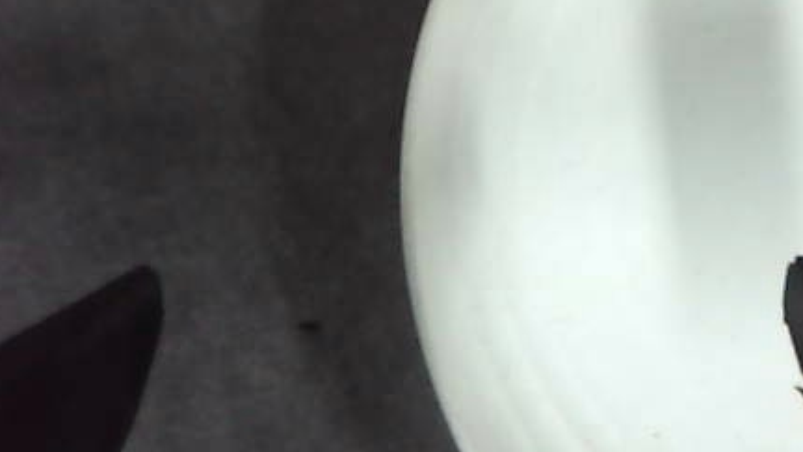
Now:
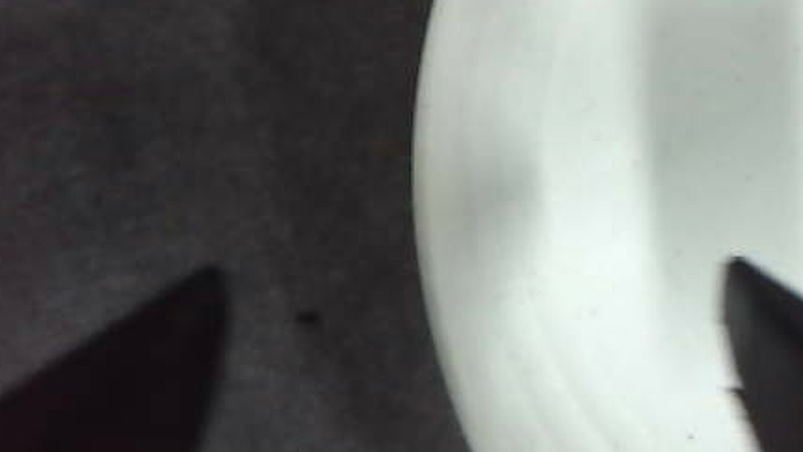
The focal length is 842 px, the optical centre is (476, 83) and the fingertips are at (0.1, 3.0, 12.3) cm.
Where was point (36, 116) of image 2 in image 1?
[68, 146]
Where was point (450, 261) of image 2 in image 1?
[434, 264]
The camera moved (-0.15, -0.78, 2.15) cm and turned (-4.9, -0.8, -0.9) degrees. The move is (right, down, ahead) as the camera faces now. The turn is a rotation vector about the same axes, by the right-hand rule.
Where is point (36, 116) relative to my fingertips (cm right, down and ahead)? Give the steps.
In image 1: (68, 146)
Lens distortion: small
Without the rotation = (68, 146) rotated by (4.9, 0.8, 0.9) degrees = (83, 67)
Parallax in y = 67 − 116 = -49 px
Pixels from centre = 67 − 83 = -16 px
Depth = (focal length × move down − pixels from centre × move ahead) ÷ parallax = (842 × (-0.78) − (-16) × 2.15) ÷ (-49) = (-656.76 − (-34.4)) ÷ (-49) = -622.36 ÷ (-49) = 12.7 cm
Right of the camera = (x − centre x) × depth ÷ focal length = (36 − 476) × 12.7 ÷ 842 = -6.6 cm
Down from the camera = (y − centre y) × depth ÷ focal length = (116 − 83) × 12.7 ÷ 842 = 0.5 cm
From the fingertips = (right, down, depth) − fingertips = (-6.6, 0.5, 12.7) − (0.1, 3.0, 12.3) = (-6.7, -2.5, 0.4) cm
Would closing now pinch that exact spot? no
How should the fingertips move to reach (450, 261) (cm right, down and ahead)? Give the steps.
In image 1: (434, 264)
Lens distortion: small
Without the rotation = (434, 264) rotated by (4.9, 0.8, 0.9) degrees = (444, 189)
Parallax in y = 189 − 261 = -72 px
Pixels from centre = 189 − 83 = 106 px
Depth = (focal length × move down − pixels from centre × move ahead) ÷ parallax = (842 × (-0.78) − 106 × 2.15) ÷ (-72) = (-656.76 − 227.9) ÷ (-72) = -884.66 ÷ (-72) = 12.3 cm
Right of the camera = (x − centre x) × depth ÷ focal length = (450 − 476) × 12.3 ÷ 842 = -0.4 cm
Down from the camera = (y − centre y) × depth ÷ focal length = (261 − 83) × 12.3 ÷ 842 = 2.6 cm
From the fingertips = (right, down, depth) − fingertips = (-0.4, 2.6, 12.3) − (0.1, 3.0, 12.3) = (-0.5, -0.4, 0.0) cm
Would closing now pinch that exact spot? yes
